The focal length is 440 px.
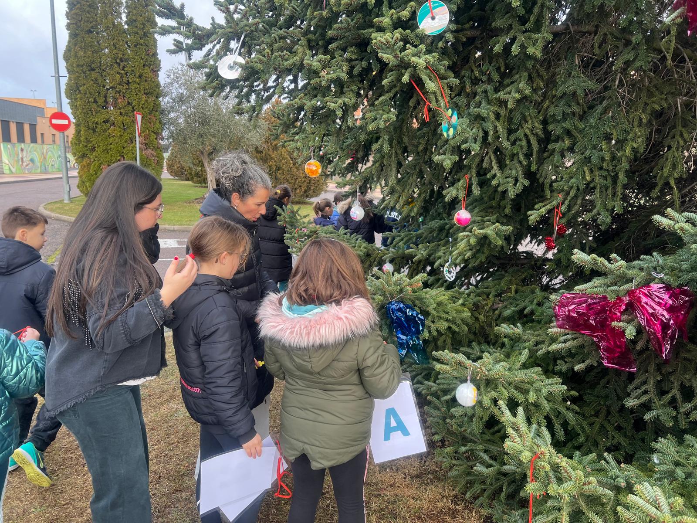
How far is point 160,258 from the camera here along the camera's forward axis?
394 inches

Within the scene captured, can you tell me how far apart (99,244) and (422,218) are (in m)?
2.27

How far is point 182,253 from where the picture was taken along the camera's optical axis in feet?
34.8

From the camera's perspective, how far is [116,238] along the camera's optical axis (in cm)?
185

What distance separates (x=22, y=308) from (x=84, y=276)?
162 centimetres

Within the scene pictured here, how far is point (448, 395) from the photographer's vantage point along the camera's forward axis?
2195 mm

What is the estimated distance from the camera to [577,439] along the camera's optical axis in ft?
7.52

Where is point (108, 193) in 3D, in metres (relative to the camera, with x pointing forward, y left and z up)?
(1.91, 1.05, 0.30)

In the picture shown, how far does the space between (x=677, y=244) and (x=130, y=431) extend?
9.75ft

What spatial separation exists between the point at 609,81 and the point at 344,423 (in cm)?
232

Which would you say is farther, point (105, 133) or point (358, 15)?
point (105, 133)

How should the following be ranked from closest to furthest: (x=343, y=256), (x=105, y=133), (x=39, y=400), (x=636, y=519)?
(x=636, y=519)
(x=343, y=256)
(x=39, y=400)
(x=105, y=133)

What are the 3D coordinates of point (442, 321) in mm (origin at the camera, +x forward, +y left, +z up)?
(2395, -518, -329)

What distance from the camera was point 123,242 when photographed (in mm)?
1854

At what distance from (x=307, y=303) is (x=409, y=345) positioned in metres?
0.85

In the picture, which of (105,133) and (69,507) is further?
(105,133)

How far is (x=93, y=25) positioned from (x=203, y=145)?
18.3 feet

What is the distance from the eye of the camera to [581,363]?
192 centimetres

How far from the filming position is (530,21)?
2.29m

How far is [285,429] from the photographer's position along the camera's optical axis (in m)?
2.09

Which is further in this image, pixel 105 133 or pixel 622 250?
pixel 105 133

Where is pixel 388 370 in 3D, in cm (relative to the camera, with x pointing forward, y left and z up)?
(196, -18, -49)

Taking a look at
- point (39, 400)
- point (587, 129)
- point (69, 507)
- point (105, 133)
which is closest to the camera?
point (587, 129)
